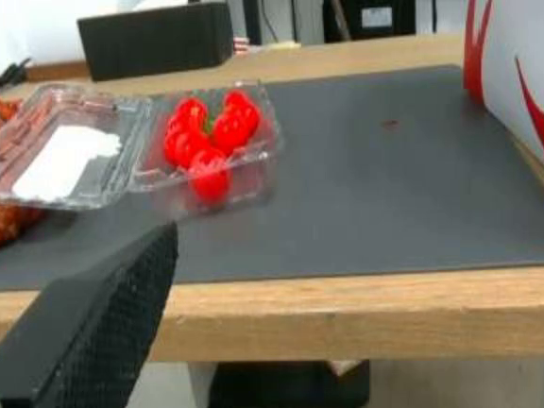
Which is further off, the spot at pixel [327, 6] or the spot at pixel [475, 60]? The spot at pixel [327, 6]
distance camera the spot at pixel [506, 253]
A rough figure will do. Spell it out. Two hundred twenty millimetres
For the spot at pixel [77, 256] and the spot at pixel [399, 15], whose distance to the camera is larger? The spot at pixel [399, 15]
